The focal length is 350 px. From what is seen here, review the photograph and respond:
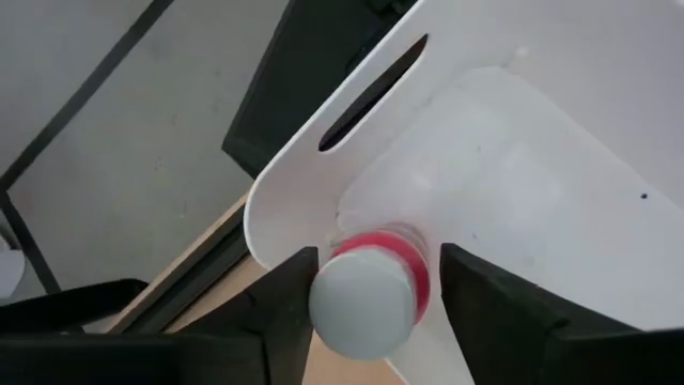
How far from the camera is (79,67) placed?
1405 mm

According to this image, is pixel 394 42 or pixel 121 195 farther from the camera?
pixel 121 195

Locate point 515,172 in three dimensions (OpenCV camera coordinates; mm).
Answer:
(84, -12, 169)

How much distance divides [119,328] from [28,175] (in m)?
1.761

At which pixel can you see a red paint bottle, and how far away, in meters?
(376, 288), 0.084 meters

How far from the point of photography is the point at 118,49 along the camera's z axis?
135.3cm

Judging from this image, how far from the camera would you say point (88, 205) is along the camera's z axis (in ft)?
4.501

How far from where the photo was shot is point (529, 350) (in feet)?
0.205

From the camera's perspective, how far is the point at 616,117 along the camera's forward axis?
15.5 centimetres

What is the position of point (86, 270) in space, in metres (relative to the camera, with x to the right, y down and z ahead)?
(-1.024, 0.291, 1.357)

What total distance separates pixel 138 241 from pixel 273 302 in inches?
57.25

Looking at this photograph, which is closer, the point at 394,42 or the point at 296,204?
the point at 394,42

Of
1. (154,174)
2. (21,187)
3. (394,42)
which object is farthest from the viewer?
(21,187)

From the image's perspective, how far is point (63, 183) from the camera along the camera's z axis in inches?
55.61

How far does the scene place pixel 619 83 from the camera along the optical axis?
0.154 meters

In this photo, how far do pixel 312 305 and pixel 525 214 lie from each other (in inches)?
4.97

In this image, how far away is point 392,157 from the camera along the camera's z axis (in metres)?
0.185

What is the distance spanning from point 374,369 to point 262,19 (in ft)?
4.145
